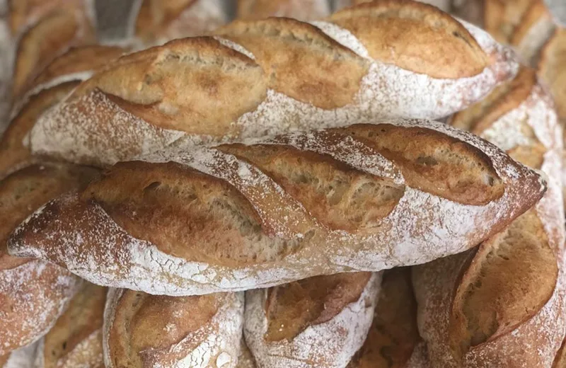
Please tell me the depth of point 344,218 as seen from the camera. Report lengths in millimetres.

398 mm.

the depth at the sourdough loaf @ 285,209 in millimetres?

398 mm.

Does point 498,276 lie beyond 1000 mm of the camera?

No.

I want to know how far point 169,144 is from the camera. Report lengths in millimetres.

443 mm.

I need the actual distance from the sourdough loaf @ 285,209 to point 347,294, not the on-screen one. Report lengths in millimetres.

75 mm.

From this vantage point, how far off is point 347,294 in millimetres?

437 mm.

